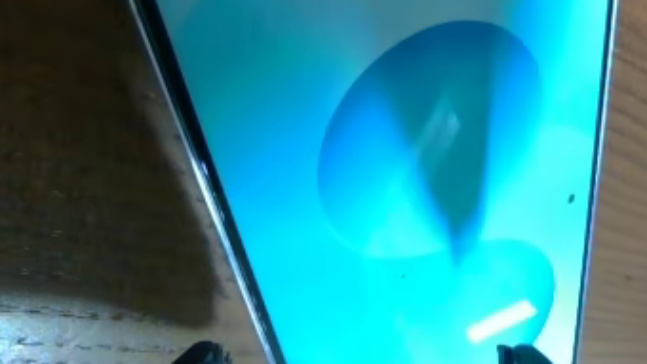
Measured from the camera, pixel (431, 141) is 9.2 centimetres away.
